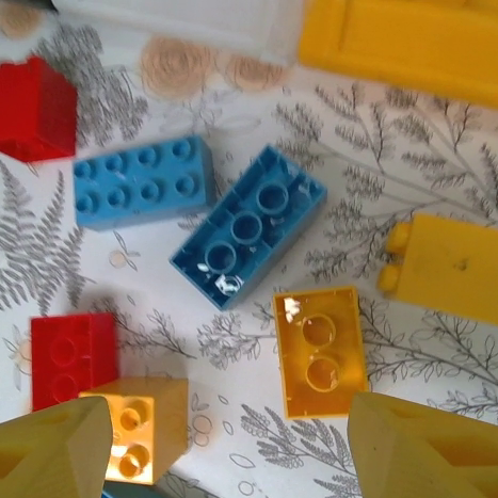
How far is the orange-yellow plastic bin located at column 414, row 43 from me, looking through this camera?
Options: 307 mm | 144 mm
144 mm
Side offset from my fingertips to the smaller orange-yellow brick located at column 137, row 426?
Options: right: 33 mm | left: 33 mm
left: 33 mm
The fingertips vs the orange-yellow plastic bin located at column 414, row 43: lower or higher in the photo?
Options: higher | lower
lower
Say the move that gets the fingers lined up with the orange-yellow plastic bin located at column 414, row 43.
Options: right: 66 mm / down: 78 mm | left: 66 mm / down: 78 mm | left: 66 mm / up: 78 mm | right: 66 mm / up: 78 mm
right: 66 mm / up: 78 mm
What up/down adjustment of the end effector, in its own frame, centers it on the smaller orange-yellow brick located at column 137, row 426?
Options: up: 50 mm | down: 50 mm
down: 50 mm
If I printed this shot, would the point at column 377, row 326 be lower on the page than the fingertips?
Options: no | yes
no
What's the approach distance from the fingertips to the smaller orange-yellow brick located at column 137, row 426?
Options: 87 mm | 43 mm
43 mm
